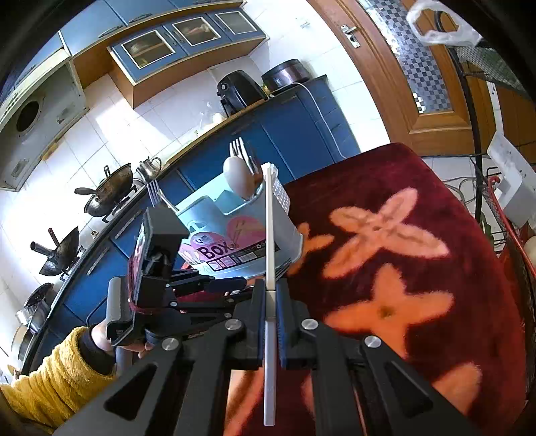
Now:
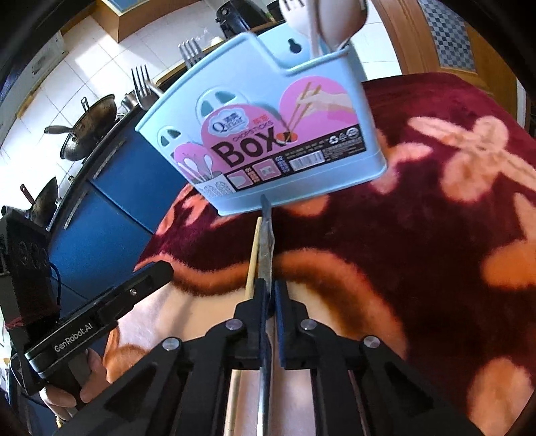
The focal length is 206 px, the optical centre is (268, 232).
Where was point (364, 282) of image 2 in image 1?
hidden
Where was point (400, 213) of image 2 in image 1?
[292, 287]
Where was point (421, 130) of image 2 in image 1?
[335, 221]
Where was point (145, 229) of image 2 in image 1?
hidden
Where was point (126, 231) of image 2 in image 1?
hidden
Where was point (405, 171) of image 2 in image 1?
[308, 258]
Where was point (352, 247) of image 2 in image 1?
hidden
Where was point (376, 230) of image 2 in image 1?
hidden
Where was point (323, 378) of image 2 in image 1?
on the gripper
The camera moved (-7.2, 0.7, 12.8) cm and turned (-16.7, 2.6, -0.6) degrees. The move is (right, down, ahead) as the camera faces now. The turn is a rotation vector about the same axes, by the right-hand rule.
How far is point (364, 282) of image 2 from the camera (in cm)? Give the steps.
Match in image 1: hidden, so can't triangulate
Depth ≈ 10.4 cm
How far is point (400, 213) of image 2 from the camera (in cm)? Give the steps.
Match in image 1: (292, 287)
Lens distortion: too large to triangulate
Depth ≈ 11.7 cm
